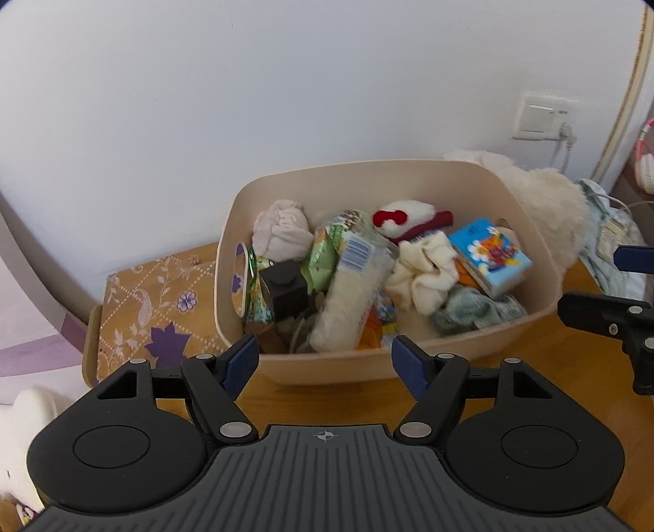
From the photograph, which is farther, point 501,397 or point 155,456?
point 501,397

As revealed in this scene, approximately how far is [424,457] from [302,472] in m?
0.028

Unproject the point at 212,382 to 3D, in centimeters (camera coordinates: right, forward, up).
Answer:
(-3.9, 7.4, -3.8)

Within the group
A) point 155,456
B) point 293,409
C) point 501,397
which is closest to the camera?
point 155,456

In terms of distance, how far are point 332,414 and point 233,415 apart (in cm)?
21.6

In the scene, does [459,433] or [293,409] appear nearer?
[459,433]

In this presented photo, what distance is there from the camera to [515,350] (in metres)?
0.249

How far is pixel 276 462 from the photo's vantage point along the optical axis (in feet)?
0.147

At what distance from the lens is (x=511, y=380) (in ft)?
0.217

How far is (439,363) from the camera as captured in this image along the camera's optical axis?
91 millimetres

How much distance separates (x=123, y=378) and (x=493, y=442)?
0.403 ft

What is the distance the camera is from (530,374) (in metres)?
0.066

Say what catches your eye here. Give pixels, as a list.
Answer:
- floral box [151,311]

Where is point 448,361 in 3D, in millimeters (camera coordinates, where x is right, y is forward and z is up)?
(48, 87, -36)

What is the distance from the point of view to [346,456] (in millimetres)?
48

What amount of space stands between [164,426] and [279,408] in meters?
0.230

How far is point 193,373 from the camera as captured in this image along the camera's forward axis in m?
0.078

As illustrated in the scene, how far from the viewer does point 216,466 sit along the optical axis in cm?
4.1
